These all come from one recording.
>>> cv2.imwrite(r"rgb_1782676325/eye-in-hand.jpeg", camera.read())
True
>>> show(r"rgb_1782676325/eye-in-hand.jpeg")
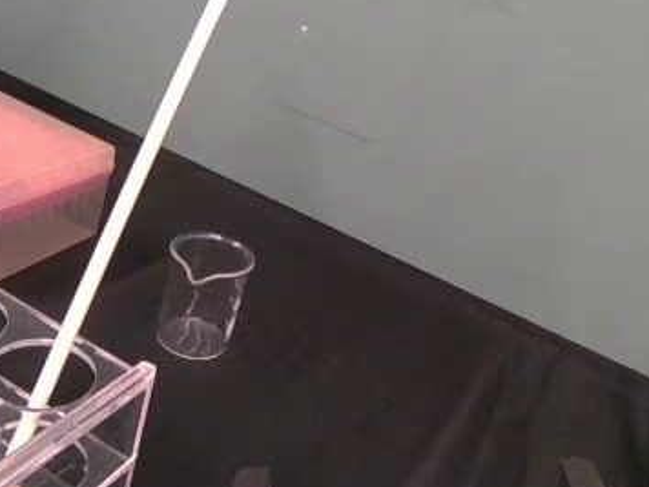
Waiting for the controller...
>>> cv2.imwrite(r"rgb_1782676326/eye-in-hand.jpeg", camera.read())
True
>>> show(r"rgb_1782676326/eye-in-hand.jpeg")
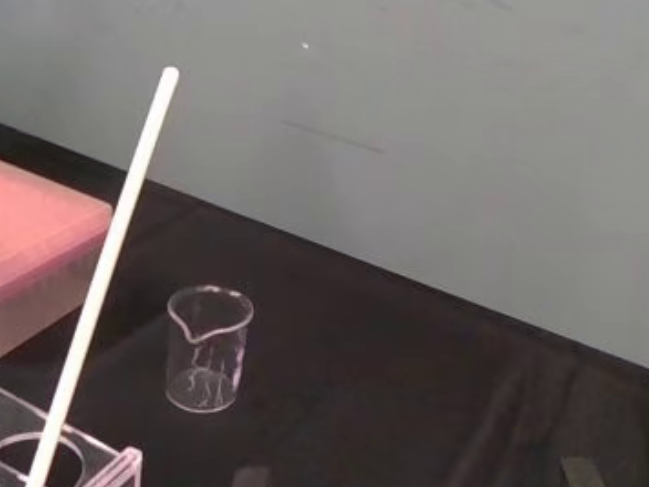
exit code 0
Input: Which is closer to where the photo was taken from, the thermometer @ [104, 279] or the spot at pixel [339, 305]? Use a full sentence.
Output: Weighing the thermometer @ [104, 279] against the spot at pixel [339, 305] for camera distance, the nearer is the thermometer @ [104, 279].
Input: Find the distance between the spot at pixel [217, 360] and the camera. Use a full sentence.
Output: The camera sees the spot at pixel [217, 360] at a depth of 33.4 centimetres.
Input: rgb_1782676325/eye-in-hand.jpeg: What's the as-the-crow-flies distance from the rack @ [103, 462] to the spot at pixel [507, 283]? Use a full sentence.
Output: The distance of the rack @ [103, 462] from the spot at pixel [507, 283] is about 59.1 centimetres.
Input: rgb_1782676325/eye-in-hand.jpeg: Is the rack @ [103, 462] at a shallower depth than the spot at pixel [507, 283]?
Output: Yes.
